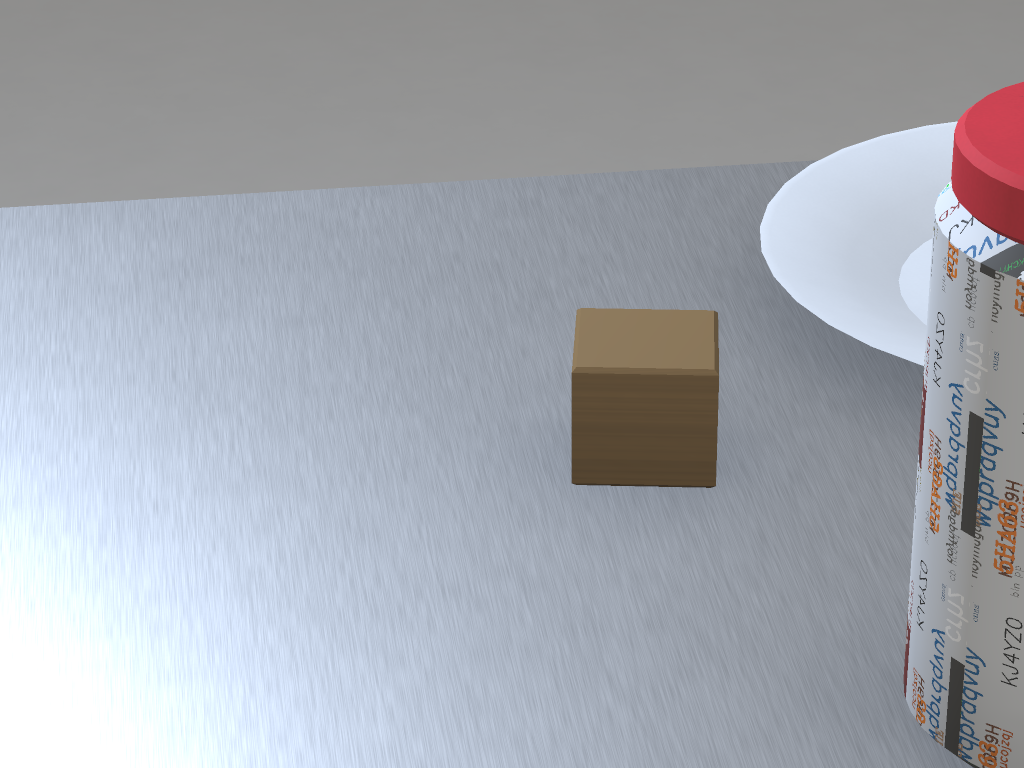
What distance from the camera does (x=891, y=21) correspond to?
11.252 ft

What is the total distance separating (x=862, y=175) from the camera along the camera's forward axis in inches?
36.51

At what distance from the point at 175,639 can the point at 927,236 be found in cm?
30.7

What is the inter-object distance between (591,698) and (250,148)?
8.048 feet

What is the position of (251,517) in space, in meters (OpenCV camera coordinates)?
(-0.069, 0.035, 0.772)

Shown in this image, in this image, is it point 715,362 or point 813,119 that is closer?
point 715,362

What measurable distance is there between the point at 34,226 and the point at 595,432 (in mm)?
244

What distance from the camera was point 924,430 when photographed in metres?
0.650

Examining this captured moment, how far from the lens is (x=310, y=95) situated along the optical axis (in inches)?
127.53

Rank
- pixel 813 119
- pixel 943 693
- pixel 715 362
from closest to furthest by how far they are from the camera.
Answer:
pixel 943 693, pixel 715 362, pixel 813 119

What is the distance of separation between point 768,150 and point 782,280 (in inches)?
89.03

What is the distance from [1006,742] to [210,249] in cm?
35.8

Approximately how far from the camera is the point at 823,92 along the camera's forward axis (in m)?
3.237

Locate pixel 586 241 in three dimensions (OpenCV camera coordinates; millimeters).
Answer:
(23, -45, 922)

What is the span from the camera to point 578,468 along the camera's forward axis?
78.2 centimetres

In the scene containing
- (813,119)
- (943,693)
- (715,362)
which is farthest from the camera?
(813,119)

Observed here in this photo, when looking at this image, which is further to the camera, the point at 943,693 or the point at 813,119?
the point at 813,119

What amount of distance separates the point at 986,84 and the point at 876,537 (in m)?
2.558

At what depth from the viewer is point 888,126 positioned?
3150 mm

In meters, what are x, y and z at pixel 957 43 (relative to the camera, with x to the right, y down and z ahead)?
(0.511, -0.391, 3.365)

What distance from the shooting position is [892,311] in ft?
2.823

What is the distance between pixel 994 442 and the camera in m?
0.623

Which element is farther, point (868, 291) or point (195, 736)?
point (868, 291)
